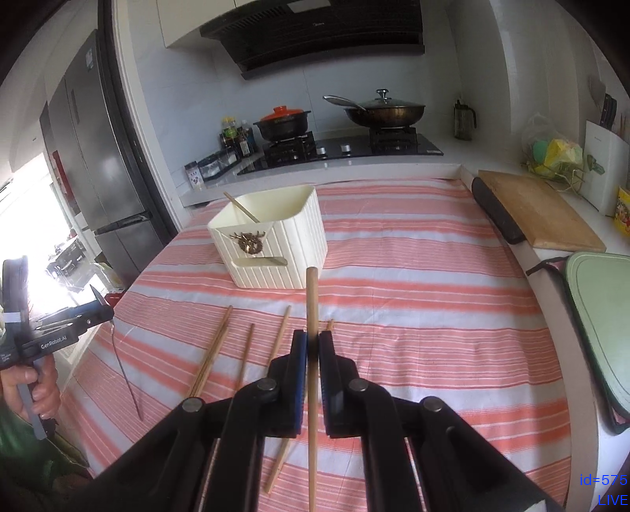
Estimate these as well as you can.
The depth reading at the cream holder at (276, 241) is 32.7 cm.
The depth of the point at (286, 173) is 71.7 cm.
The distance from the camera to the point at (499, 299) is 27.2 cm.
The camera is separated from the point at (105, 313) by 19.9 cm.
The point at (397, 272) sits 35.8 cm from the camera.
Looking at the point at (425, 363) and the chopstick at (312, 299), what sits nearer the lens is the chopstick at (312, 299).
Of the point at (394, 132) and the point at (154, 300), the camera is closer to the point at (154, 300).
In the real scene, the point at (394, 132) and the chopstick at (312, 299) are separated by 86.7 cm, point to point.
